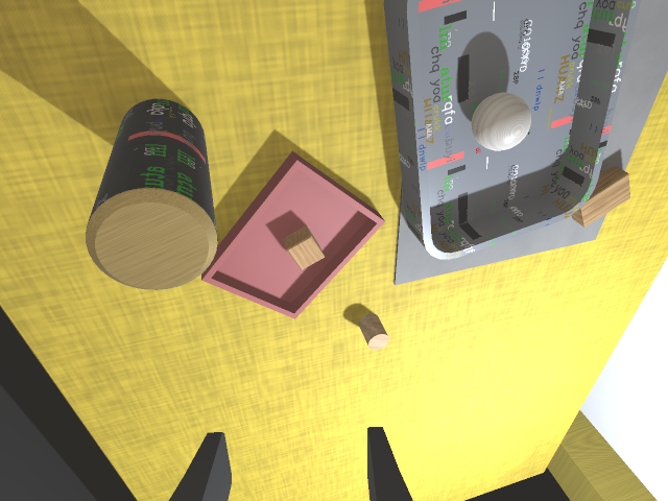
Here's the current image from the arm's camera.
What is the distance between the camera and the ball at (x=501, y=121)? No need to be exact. 302mm
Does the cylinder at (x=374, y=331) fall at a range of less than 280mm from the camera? no
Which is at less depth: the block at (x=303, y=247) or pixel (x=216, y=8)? pixel (x=216, y=8)
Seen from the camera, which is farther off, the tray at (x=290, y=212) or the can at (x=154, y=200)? the tray
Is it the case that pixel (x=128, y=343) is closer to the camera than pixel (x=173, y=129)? no
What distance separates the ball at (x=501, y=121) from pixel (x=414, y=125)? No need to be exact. 67mm
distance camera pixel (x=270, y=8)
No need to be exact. 258mm
